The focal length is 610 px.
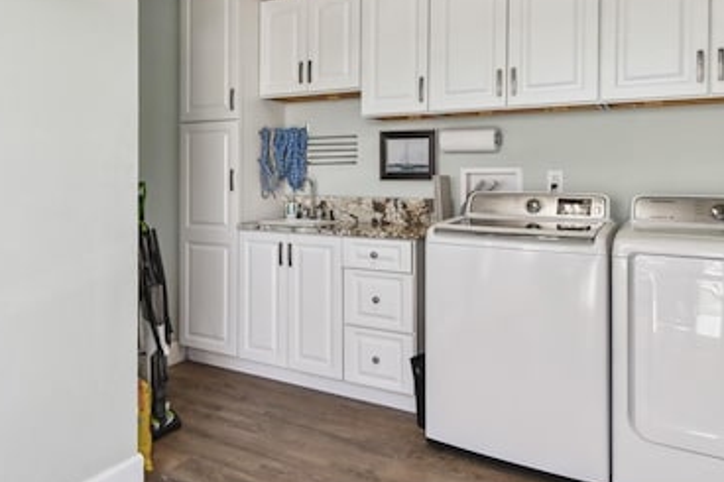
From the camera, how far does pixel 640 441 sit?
2.39 metres

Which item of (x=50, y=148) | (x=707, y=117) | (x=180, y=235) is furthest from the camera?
(x=180, y=235)

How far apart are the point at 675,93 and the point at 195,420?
2526 millimetres

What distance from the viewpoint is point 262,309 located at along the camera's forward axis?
3.40 metres

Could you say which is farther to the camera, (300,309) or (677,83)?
(300,309)

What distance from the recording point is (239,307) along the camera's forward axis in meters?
3.47

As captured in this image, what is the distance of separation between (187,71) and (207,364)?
1.80m

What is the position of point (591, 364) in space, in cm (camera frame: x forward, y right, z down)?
(243, 81, 44)

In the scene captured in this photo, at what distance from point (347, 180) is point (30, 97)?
224cm

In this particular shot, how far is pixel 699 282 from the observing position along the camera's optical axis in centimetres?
227

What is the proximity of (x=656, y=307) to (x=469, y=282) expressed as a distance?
631 millimetres

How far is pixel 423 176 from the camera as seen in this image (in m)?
3.51

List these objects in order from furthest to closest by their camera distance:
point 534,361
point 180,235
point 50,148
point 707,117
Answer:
point 180,235 > point 707,117 > point 534,361 > point 50,148

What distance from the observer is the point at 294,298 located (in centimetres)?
331

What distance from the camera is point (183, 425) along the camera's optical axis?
2.78 metres

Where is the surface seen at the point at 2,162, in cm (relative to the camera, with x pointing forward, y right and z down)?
(159, -103, -22)

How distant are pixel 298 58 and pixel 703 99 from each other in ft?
6.37

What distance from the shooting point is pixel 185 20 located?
3.51m

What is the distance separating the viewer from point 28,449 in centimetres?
175

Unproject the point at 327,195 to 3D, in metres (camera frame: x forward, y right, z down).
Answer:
(3.76, -0.23, -0.28)

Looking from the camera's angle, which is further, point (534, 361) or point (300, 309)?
point (300, 309)

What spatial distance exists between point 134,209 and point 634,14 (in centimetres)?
222

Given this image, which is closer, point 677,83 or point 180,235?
point 677,83
